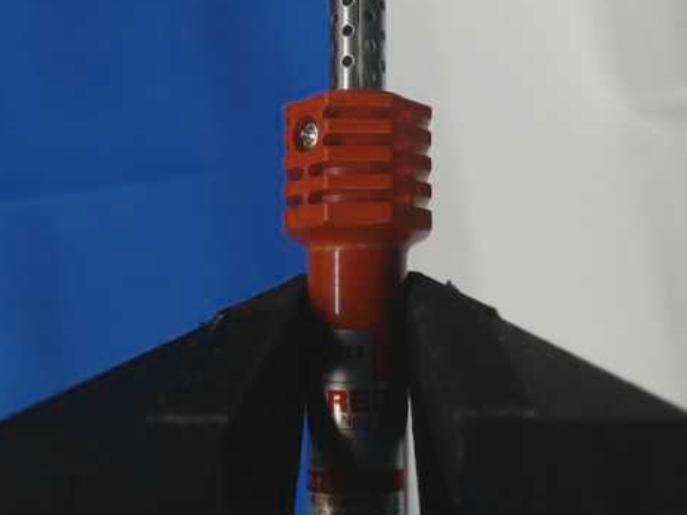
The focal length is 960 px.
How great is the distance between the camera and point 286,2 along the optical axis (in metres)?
0.319

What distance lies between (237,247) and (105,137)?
2.36 inches

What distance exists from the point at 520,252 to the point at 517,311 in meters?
0.018

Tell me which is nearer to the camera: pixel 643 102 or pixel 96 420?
pixel 96 420

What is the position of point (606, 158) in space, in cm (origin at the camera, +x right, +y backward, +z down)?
(7.8, -28.3, -3.0)

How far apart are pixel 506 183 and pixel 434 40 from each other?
5.3cm

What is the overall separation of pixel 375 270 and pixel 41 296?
0.617ft

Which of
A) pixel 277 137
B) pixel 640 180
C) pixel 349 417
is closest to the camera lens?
pixel 349 417

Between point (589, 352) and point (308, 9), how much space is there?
14.4 centimetres

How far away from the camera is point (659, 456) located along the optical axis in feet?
0.253

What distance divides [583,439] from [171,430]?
3.6 cm

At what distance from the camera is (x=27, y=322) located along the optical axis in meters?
0.307

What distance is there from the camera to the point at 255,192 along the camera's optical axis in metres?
0.306

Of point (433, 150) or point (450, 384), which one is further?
point (433, 150)

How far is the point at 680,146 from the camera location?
0.280 metres

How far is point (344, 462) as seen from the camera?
144 millimetres

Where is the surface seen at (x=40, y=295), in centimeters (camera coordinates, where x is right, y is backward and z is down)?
(-9.7, -30.8, 1.2)

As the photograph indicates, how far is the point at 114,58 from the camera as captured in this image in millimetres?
324

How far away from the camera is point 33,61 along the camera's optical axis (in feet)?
1.078

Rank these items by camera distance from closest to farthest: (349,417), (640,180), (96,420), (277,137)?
(96,420)
(349,417)
(640,180)
(277,137)

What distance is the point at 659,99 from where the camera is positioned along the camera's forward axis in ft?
0.930

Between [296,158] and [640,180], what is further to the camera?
[640,180]

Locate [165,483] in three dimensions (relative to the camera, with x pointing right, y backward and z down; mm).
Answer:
(-14, -77, 18)
